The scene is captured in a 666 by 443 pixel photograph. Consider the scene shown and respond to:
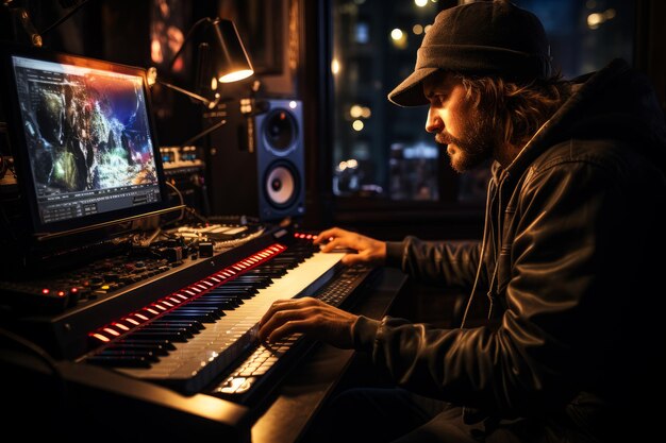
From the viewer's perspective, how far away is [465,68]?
122 cm

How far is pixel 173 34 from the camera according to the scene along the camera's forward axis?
2826 millimetres

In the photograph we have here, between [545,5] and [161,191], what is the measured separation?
376cm

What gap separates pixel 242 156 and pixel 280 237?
0.64 meters

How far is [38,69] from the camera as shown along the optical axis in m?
1.16

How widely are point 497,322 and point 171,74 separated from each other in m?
2.13

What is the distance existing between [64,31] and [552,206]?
6.55 feet

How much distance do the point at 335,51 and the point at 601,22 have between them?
4823 millimetres

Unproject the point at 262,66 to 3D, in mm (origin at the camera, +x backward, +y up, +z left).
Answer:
(-3289, 922, 420)

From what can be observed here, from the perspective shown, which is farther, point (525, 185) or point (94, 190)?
point (94, 190)

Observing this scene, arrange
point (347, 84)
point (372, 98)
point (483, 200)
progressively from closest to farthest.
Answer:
1. point (483, 200)
2. point (347, 84)
3. point (372, 98)

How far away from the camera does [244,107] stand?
8.04 feet

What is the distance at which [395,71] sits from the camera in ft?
66.5

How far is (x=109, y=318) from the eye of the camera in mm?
1036

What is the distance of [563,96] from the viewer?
1263mm

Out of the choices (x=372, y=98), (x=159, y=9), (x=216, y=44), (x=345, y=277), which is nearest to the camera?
(x=345, y=277)

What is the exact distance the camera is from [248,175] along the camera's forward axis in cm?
247

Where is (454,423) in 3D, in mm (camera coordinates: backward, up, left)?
(-1226, -447, -269)

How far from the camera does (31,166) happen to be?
1.10 metres

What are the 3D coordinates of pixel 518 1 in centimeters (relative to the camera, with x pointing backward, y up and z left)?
(-351, 139, -118)

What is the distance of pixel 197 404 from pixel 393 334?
16.0 inches

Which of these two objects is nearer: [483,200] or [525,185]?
[525,185]
